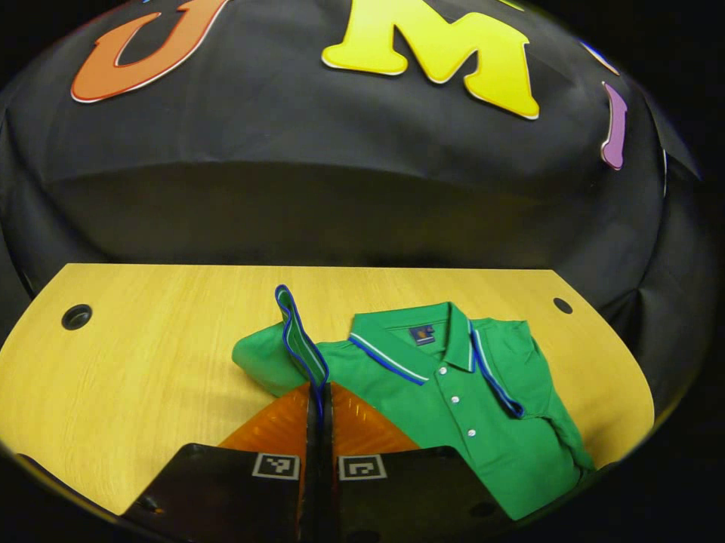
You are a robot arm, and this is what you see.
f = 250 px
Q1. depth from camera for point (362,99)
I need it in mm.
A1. 226 millimetres

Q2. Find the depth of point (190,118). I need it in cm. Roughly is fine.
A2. 17 centimetres

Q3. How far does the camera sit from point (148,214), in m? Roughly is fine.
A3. 0.23 metres

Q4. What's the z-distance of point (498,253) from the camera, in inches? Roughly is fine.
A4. 20 inches

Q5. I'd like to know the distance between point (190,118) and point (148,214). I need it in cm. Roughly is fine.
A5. 17 centimetres

